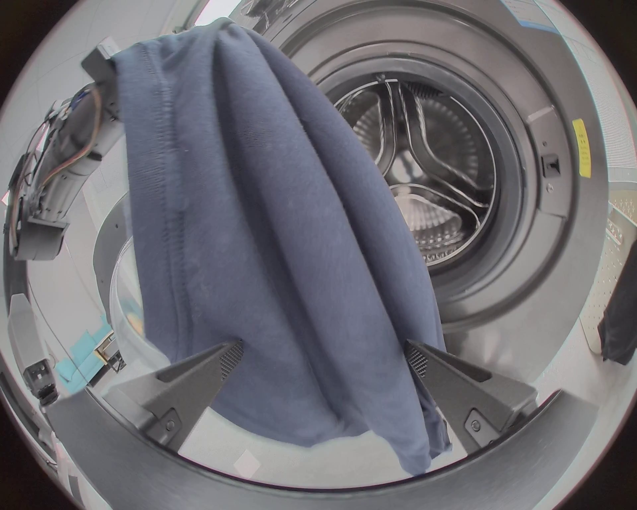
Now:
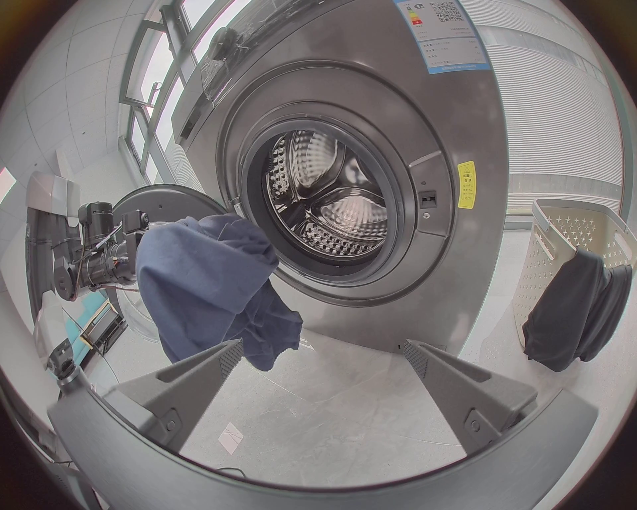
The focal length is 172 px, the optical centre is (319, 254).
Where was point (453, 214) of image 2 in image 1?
[574, 186]
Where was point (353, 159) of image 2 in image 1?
[406, 151]
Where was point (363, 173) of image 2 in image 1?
[418, 167]
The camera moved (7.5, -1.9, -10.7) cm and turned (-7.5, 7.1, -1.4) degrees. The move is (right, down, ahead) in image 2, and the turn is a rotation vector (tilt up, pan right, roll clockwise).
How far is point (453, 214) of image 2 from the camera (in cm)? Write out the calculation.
Match in image 1: (574, 186)
Lens distortion: too large to triangulate
Depth by eye ≈ 17.4 cm
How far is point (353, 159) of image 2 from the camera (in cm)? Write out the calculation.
Match in image 1: (406, 151)
Lens distortion: too large to triangulate
Depth by eye ≈ 44.7 cm
